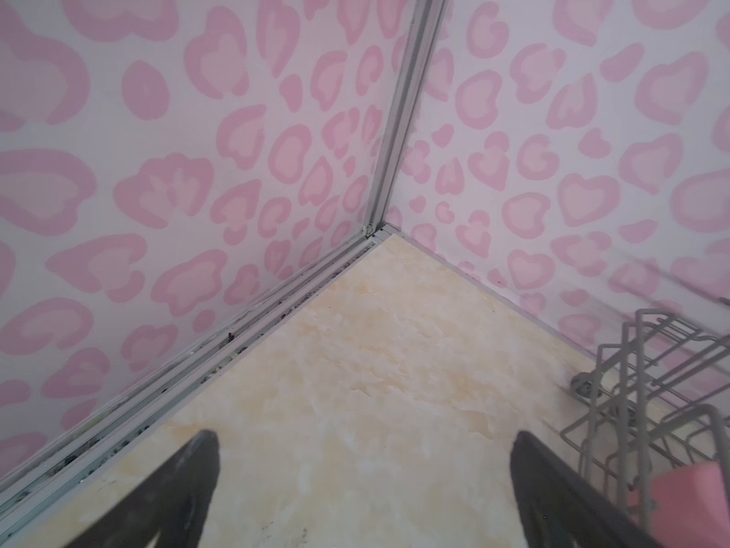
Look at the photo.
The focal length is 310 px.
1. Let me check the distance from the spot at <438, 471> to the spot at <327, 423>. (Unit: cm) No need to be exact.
About 13 cm
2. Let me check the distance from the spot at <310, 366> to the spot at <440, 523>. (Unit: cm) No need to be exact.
About 20 cm
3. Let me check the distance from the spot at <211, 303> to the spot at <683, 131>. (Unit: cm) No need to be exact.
About 60 cm
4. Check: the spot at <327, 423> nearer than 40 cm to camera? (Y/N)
Y
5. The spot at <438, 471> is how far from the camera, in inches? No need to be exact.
About 13 in
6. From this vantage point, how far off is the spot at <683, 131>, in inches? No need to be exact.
About 14 in
